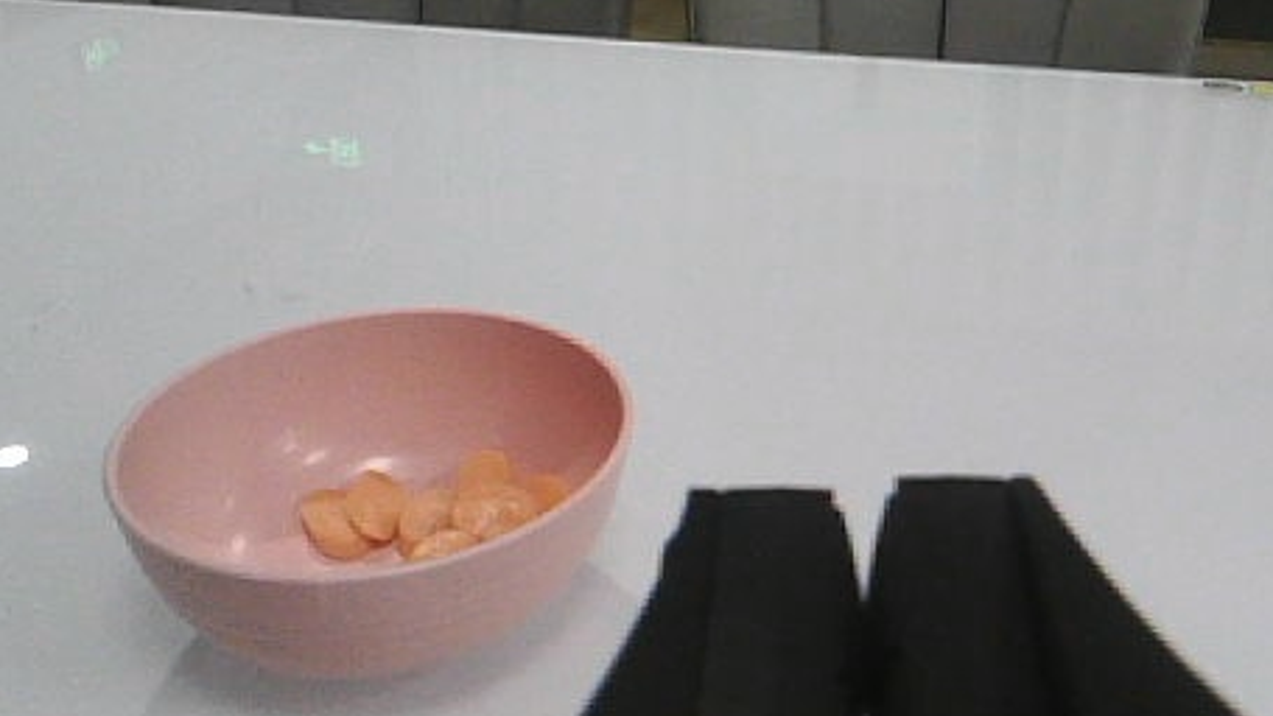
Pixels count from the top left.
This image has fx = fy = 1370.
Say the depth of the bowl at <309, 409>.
42.2 cm

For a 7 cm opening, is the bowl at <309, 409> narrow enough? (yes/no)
no

